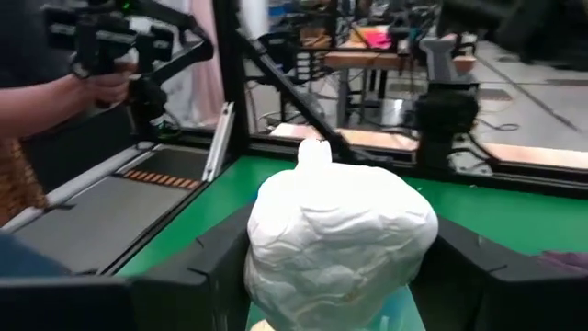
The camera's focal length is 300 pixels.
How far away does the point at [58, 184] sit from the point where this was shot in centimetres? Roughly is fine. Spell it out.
two hundred twelve centimetres

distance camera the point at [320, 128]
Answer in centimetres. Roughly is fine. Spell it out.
fifty-six centimetres

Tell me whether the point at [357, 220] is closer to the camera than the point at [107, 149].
yes

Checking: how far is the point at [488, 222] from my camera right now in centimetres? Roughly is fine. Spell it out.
forty-two centimetres

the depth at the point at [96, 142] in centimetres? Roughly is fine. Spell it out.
two hundred thirty-five centimetres

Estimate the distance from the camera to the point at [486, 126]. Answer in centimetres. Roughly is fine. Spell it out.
two hundred sixty-four centimetres

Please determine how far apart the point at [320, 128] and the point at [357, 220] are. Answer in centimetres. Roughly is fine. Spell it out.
fifty centimetres

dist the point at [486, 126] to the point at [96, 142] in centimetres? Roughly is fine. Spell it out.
three hundred thirty centimetres

